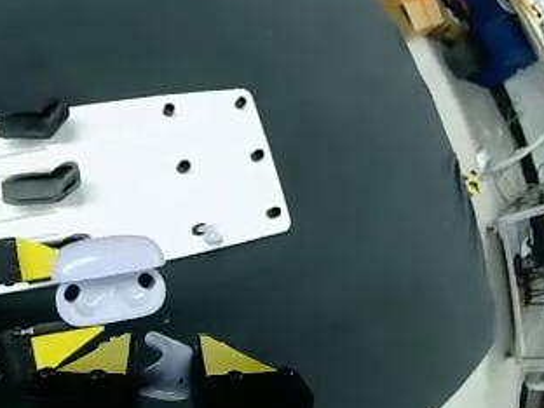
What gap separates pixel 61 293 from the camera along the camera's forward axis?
136mm

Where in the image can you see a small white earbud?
(161, 368)

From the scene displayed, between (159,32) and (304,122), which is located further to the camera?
(304,122)

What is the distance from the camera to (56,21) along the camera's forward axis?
1.037ft

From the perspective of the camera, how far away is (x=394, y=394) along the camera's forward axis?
42.2cm

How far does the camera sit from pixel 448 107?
7.109ft

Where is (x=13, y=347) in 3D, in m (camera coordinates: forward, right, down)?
(0.118, -0.105, 0.064)

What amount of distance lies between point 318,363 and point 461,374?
31.3 centimetres

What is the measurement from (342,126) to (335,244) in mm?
153

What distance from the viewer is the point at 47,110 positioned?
10.21 inches

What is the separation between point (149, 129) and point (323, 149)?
209mm

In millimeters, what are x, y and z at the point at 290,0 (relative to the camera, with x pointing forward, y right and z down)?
(491, 44, -298)

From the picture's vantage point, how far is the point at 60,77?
0.306 m

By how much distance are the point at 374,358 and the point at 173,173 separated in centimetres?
32.0

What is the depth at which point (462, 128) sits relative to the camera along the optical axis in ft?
7.218

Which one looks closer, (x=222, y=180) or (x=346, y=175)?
(x=222, y=180)

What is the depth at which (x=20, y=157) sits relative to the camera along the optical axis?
0.265 m

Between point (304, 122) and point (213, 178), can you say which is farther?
point (304, 122)
